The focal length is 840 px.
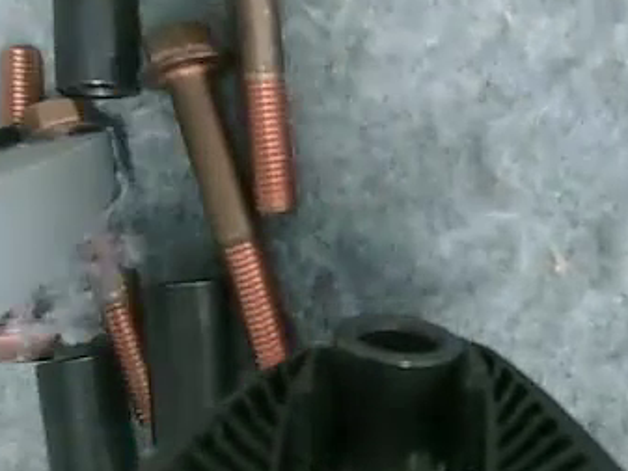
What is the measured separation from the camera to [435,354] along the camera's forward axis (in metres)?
0.12

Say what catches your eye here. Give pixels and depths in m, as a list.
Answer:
- black sleeve [379, 462]: 0.122 m

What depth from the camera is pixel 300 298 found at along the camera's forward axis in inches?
7.09

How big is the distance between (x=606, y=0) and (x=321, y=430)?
9.3 centimetres

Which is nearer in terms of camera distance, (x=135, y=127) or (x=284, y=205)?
(x=284, y=205)

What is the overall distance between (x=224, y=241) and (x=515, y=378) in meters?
0.08

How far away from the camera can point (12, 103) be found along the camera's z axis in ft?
0.68

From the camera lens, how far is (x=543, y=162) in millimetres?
155

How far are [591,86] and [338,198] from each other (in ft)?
0.18

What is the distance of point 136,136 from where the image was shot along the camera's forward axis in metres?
0.20

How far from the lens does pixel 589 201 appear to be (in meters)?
0.15

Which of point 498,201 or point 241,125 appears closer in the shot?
point 498,201

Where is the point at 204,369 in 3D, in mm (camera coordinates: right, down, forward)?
(-22, 27, 178)

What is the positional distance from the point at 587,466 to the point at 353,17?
0.358ft

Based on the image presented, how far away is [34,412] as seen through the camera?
0.22 meters

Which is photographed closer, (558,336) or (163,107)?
(558,336)

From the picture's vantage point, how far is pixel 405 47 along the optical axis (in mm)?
168

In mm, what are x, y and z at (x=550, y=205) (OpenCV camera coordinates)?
(44, -6, 154)
